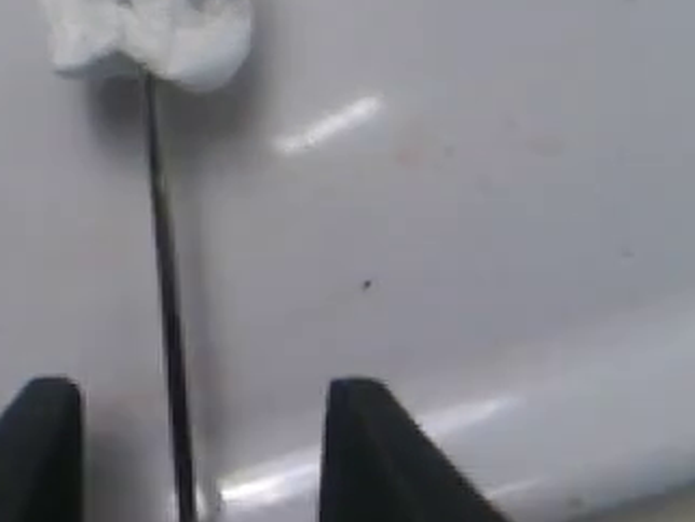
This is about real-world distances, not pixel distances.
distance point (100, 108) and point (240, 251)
Approximately 2.5 centimeters
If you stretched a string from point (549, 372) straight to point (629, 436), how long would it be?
Approximately 1.2 centimeters
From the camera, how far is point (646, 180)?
Approximately 14.0 centimeters
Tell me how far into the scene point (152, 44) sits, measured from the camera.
Approximately 11.5 centimeters
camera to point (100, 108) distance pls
Approximately 12.6 centimeters
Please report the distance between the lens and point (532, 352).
Approximately 14.3 centimeters
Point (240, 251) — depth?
Approximately 13.3 centimeters
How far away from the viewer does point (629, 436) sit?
Approximately 14.2 centimeters
